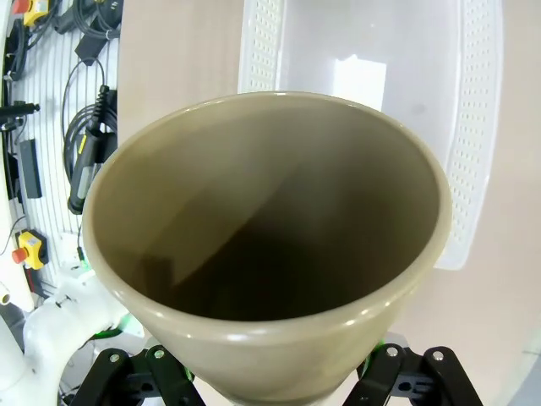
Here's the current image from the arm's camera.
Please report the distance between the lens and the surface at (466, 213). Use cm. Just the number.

23.2

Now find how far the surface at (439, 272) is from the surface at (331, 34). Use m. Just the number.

0.281

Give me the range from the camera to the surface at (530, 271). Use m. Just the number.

0.279

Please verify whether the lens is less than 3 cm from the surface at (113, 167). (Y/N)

N

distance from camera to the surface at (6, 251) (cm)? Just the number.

62.2

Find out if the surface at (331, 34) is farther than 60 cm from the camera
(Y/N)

N

